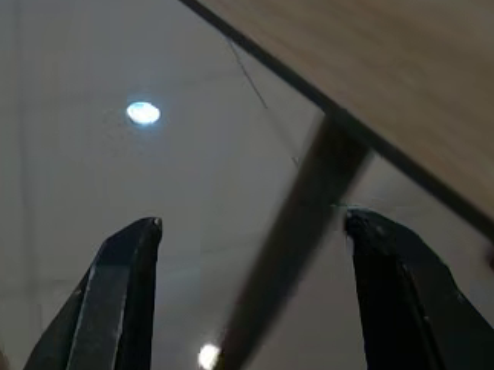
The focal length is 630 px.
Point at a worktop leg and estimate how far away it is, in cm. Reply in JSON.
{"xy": [334, 159], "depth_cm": 43.1}
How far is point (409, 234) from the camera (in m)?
0.097
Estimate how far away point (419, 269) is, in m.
0.085
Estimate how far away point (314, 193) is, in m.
0.455
